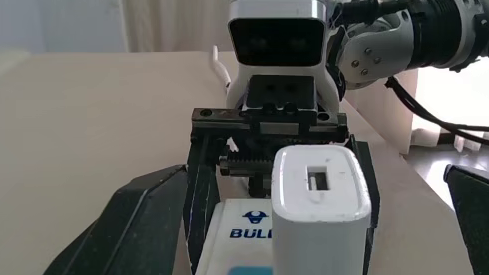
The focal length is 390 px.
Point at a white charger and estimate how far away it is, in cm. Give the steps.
Location: (319, 262)
Edge pixels: (273, 254), (363, 254)
Apparent size = 363 - 273 = 90 px
Real size ≈ 2.2 cm
Depth = focal length × real size / apparent size = 390 × 2.2 / 90 = 9.5 cm
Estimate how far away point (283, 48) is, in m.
0.18
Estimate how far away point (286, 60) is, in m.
0.19
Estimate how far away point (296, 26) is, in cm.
16.5
